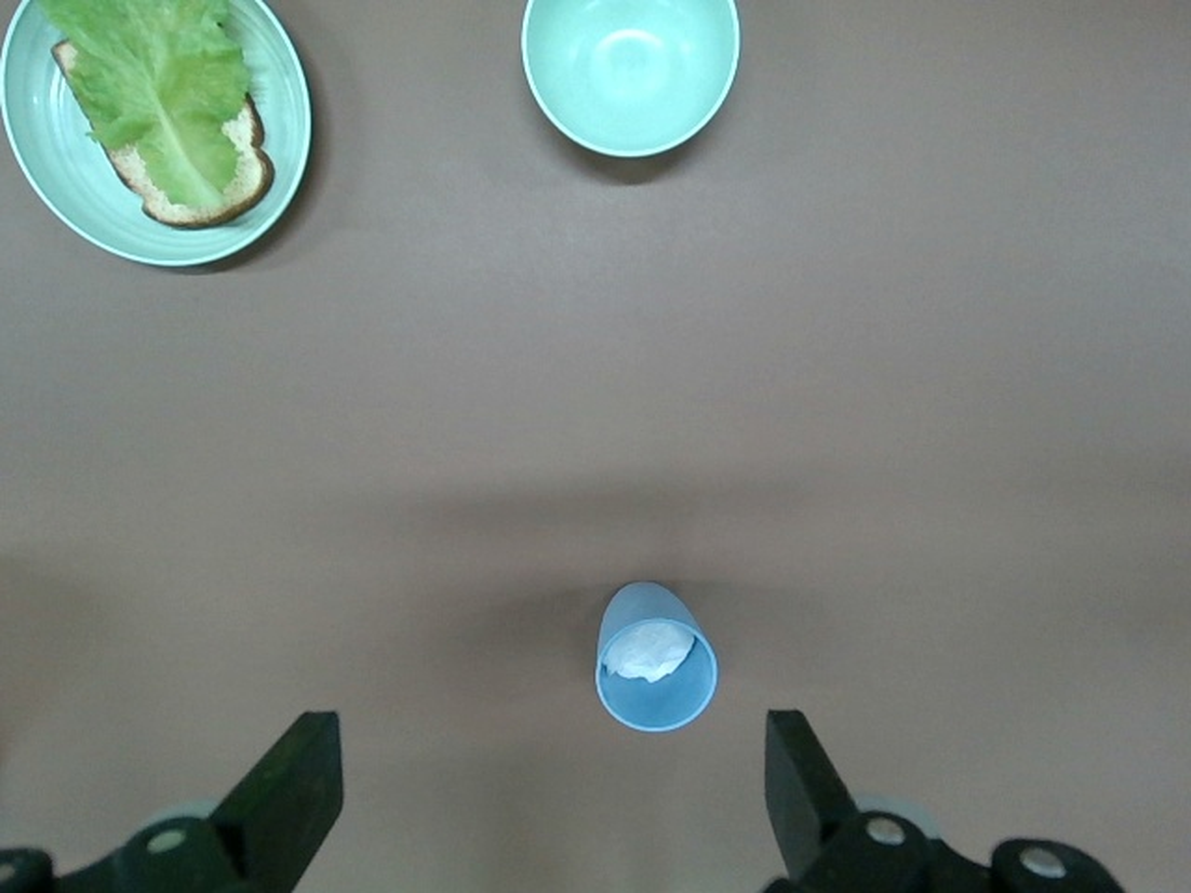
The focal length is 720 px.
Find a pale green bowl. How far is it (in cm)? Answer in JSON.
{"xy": [629, 71], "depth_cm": 49.4}
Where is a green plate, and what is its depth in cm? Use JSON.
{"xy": [280, 179], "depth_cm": 49.7}
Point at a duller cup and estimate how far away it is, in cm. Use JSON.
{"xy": [657, 655], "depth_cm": 52.8}
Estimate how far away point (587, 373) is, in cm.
53.6
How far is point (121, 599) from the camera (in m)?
0.561
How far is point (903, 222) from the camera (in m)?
0.520
